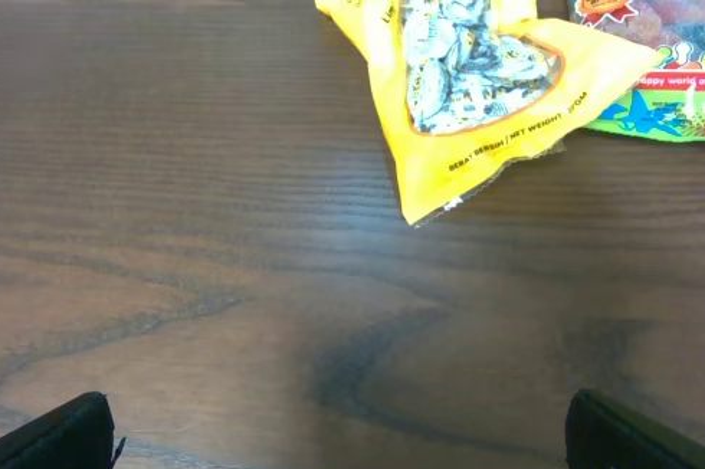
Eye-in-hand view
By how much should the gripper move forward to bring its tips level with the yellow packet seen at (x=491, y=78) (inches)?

5.1 in.

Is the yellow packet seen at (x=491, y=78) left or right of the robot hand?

Right.

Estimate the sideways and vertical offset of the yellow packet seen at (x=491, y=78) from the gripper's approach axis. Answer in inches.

Right by 2.5 in / up by 2.3 in.

